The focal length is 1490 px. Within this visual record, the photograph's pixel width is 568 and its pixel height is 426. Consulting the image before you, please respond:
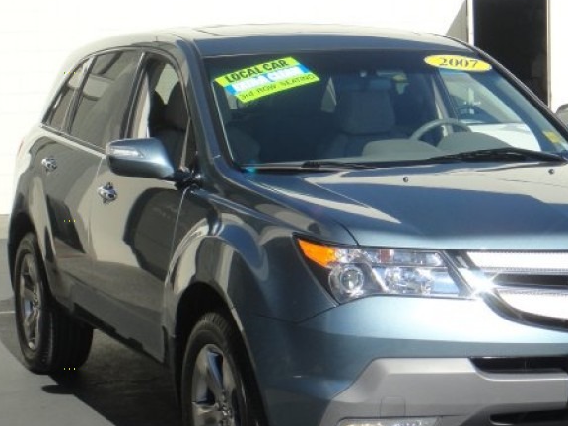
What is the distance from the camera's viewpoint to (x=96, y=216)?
264 inches

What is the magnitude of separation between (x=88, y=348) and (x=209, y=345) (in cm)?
270

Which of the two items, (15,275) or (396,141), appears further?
(15,275)

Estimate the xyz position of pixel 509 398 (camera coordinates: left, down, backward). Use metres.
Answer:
(-0.71, 0.59, -4.66)

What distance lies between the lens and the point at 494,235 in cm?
477

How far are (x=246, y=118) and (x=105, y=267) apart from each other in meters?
1.10

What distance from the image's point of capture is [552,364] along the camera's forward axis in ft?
15.5

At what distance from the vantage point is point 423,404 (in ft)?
15.2

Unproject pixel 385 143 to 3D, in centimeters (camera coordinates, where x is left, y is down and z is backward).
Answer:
(-40, -28, -591)

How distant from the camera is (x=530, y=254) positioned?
15.6 feet

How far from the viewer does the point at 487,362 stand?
4.67 meters

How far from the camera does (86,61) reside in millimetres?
7738

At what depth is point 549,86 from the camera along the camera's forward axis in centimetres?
1668

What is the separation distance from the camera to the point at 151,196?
608 centimetres

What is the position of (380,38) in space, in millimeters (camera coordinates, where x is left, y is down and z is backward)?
(-424, -767, -6572)

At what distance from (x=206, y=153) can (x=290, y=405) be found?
1323mm

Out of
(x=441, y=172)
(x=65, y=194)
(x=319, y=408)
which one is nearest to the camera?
(x=319, y=408)

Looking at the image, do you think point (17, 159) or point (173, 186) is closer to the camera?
point (173, 186)

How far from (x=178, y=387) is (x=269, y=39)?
158cm

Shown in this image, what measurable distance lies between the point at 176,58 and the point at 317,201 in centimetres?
149

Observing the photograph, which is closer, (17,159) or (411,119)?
(411,119)

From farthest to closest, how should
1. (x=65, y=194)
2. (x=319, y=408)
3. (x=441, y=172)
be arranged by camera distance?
(x=65, y=194)
(x=441, y=172)
(x=319, y=408)

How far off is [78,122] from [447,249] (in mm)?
3207
